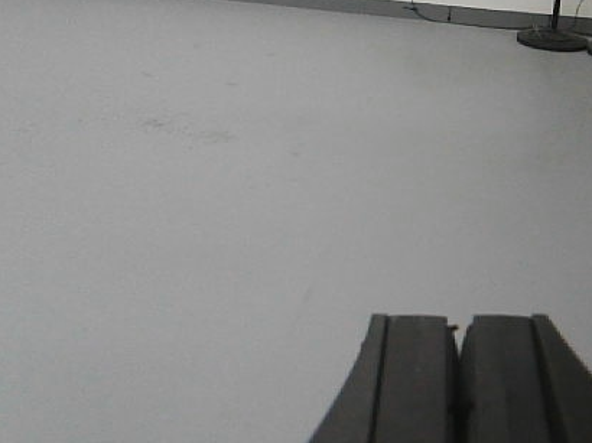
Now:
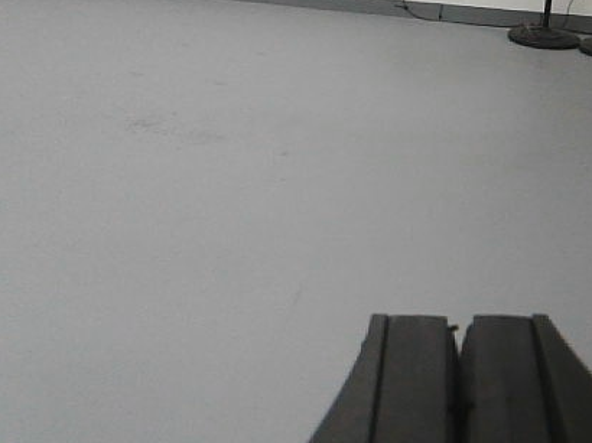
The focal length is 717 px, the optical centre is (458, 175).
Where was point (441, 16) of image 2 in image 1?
[449, 18]
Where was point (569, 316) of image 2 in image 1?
[577, 316]
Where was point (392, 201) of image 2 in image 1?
[401, 201]
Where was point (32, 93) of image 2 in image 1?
[46, 92]
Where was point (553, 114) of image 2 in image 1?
[562, 116]
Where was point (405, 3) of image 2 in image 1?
[413, 5]
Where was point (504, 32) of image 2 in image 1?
[513, 34]
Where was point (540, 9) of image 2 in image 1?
[549, 11]
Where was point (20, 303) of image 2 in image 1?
[35, 299]
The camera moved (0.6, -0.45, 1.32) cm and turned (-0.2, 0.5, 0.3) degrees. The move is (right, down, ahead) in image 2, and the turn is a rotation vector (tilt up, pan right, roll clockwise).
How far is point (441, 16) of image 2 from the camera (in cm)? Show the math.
Match in image 1: (449, 18)
Lens distortion: small
Without the rotation = (449, 18) rotated by (0.2, -0.5, -0.3) degrees = (442, 15)
Shift in x = 442 - 441 = 1 px, too small to triangulate
Depth ≈ 400.5 cm
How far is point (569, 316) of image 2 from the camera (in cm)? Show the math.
Match in image 1: (577, 316)
Lens distortion: small
Without the rotation = (577, 316) rotated by (0.2, -0.5, -0.3) degrees = (571, 313)
Shift in y = 313 - 316 = -3 px, too small to triangulate
Depth ≈ 164.0 cm
